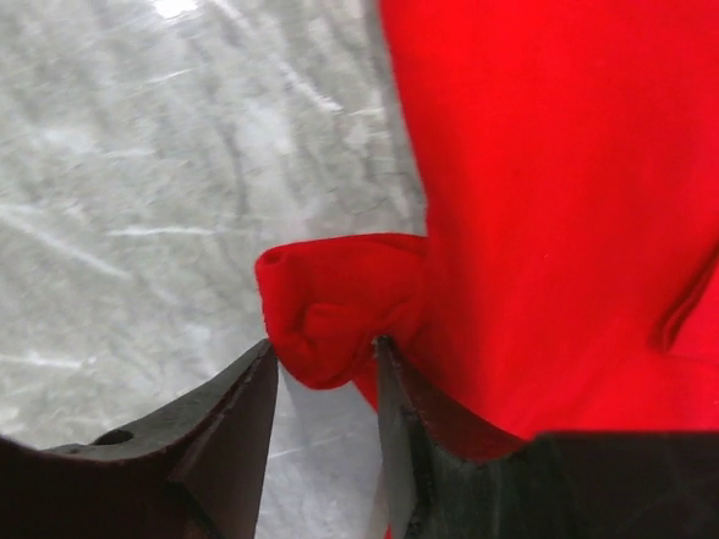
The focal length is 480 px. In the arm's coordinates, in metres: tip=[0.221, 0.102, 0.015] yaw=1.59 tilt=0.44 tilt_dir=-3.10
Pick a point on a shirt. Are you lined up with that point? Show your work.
Shirt: pixel (333, 306)
Spot straight below the gripper: (325, 350)
Offset right in the image ≈ 0.003 m
Offset up in the image ≈ 0.015 m
Image right, in the arm's axes = (cos(yaw), sin(yaw)) = (cos(1.59), sin(1.59)) = (-0.019, 1.000)
Image up, in the arm's axes = (-sin(yaw), cos(yaw)) = (-1.000, -0.019)
Move = offset right * image right + offset up * image up = 0.003 * (-0.019, 1.000) + 0.015 * (-1.000, -0.019) = (-0.015, 0.003) m
Target = tip + move = (0.221, 0.102) + (-0.015, 0.003) = (0.206, 0.105) m
Length of the move = sqrt((-0.015)^2 + 0.003^2) = 0.015 m
Lined up (within 0.02 m)? 0.015 < 0.02, so yes
